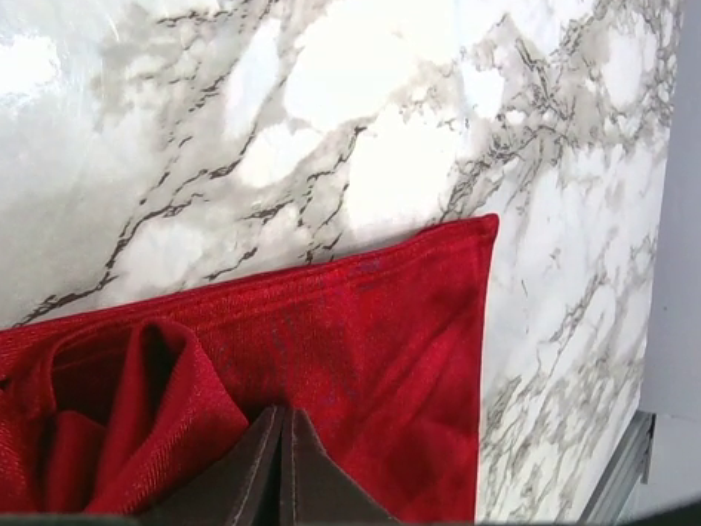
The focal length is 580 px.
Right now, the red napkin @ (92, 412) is 2.0 in from the gripper tips.
